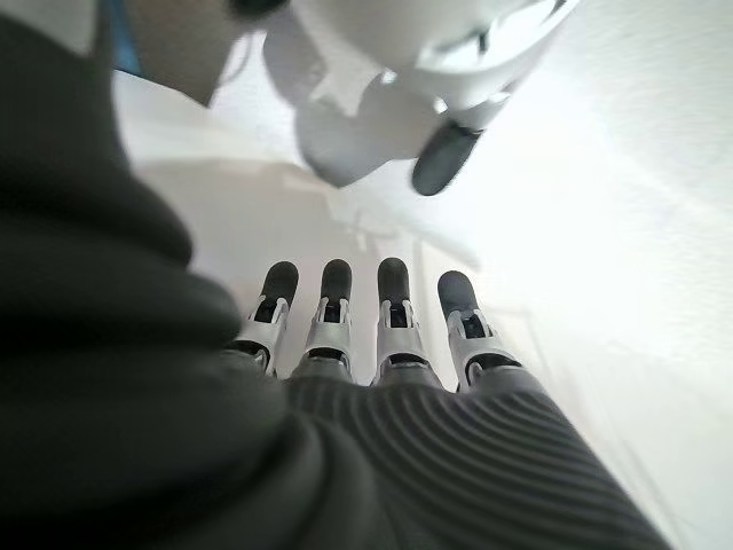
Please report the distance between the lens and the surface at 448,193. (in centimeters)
52.2

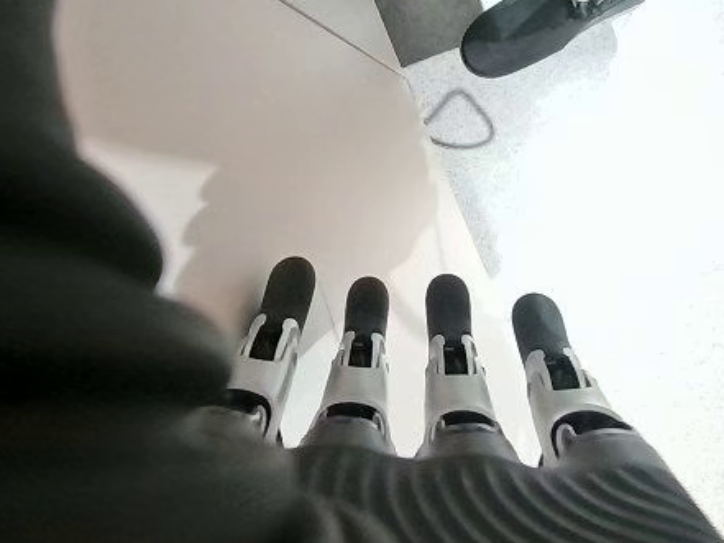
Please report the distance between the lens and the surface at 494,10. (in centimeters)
49.2

